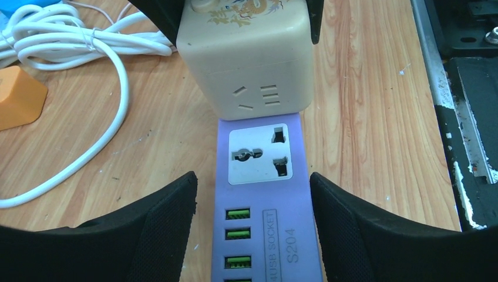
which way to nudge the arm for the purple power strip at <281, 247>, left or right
Right, that's it.
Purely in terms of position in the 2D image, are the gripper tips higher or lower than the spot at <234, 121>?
The gripper tips are lower in the 2D image.
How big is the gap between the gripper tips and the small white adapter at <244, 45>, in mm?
The gap is 76 millimeters.
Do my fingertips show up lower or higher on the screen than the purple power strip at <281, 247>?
The fingertips are higher in the photo.
